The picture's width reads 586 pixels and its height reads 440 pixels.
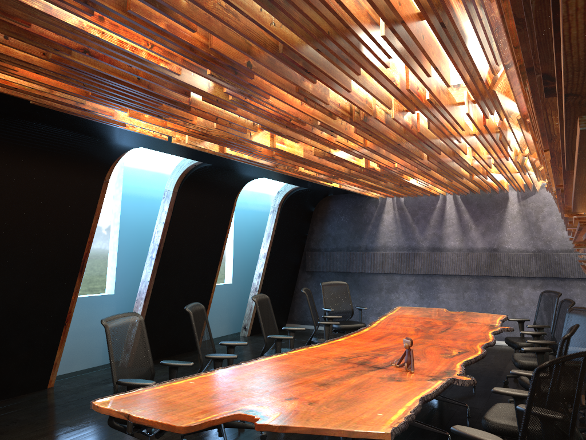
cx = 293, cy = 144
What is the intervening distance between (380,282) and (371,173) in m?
4.20

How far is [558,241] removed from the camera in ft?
31.3

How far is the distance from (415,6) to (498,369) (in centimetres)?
680

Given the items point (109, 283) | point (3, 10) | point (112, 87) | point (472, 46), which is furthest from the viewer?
point (109, 283)

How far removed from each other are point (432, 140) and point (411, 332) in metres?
2.30

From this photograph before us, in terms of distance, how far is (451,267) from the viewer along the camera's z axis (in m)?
10.4

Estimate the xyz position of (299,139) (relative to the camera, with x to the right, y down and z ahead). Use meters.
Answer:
(0.07, -0.06, 5.41)

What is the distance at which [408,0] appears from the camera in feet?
9.01

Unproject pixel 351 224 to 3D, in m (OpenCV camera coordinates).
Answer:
(1.34, 1.84, 11.59)

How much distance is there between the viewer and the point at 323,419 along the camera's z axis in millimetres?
2813

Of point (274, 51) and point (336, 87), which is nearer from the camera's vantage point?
point (274, 51)

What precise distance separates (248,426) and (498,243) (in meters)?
7.01

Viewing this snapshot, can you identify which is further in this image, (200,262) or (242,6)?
(200,262)

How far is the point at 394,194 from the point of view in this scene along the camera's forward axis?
10405mm

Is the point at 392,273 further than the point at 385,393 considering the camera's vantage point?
Yes

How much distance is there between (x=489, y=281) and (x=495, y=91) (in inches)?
294

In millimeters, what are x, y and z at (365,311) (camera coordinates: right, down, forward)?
(1606, 3678, 11044)

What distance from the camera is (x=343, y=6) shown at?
8.13 ft

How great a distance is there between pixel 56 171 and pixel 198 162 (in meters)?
2.20

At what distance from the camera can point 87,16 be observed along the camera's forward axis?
2616mm

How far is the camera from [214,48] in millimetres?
3000

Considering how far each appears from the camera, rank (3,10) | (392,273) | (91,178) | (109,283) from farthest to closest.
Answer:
1. (392,273)
2. (109,283)
3. (91,178)
4. (3,10)

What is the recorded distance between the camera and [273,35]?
2816 mm
